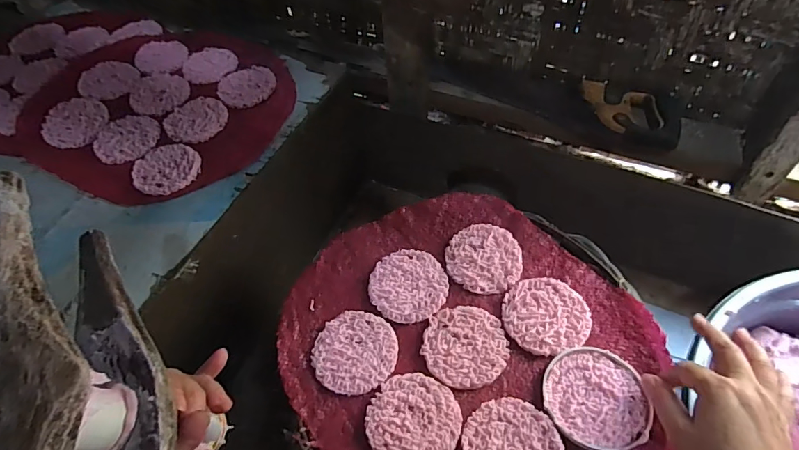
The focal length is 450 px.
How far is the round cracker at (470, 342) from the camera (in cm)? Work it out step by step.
Opposite edges: (419, 350), (510, 350)
Physical size ≈ 8.6 cm
Size in pixels = 510 − 419 = 91 px
Distance = focal length × physical size / size in pixels = 450 × 8.6 / 91 = 42.5 cm
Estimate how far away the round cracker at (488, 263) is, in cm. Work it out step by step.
Opposite edges: (444, 259), (522, 259)
Physical size ≈ 8.3 cm
Size in pixels = 522 − 444 = 78 px
Distance = focal length × physical size / size in pixels = 450 × 8.3 / 78 = 47.9 cm
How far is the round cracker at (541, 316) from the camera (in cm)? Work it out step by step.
Opposite edges: (501, 315), (591, 315)
Physical size ≈ 8.9 cm
Size in pixels = 591 − 501 = 90 px
Distance = focal length × physical size / size in pixels = 450 × 8.9 / 90 = 44.5 cm
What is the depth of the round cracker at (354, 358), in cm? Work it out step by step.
Opposite edges: (310, 353), (398, 353)
Physical size ≈ 8.4 cm
Size in pixels = 398 − 310 = 88 px
Distance = focal length × physical size / size in pixels = 450 × 8.4 / 88 = 43.0 cm
